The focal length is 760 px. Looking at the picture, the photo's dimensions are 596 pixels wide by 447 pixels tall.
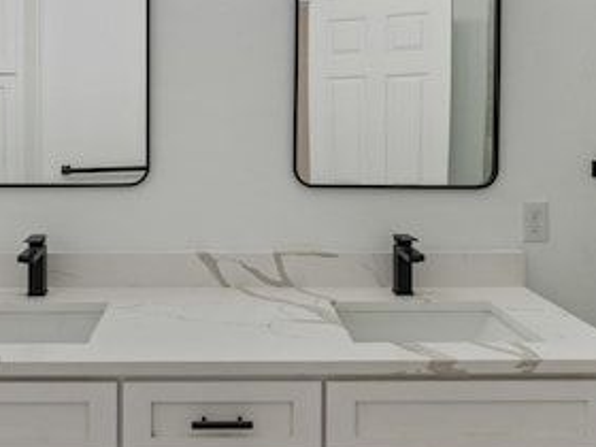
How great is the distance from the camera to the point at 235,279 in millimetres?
2102

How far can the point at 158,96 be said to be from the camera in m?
2.04

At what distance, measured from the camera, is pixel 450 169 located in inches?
82.7

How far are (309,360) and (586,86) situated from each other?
118 cm

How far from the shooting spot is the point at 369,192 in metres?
2.11

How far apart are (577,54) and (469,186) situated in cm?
48

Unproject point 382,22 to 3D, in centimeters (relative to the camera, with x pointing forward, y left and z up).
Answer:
(201, -23, 54)

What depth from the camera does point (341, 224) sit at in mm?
2114

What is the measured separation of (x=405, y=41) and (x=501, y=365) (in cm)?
90

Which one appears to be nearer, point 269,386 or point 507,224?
point 269,386

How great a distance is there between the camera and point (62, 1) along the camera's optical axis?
195cm

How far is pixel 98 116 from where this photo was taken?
2.00 metres

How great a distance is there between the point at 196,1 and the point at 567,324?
1239 millimetres

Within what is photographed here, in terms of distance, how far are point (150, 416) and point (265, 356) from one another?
258mm

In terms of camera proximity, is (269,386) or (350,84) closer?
(269,386)

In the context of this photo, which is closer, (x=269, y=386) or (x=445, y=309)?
(x=269, y=386)

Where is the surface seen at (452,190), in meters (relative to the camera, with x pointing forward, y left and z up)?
(2.13, -0.43, 0.10)

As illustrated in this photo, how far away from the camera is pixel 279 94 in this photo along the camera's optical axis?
2061 millimetres

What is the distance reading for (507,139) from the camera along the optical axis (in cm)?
213

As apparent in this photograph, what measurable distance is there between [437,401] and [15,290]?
1.15 metres

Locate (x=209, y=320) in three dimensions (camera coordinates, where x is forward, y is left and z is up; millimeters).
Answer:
(1785, 208, -222)
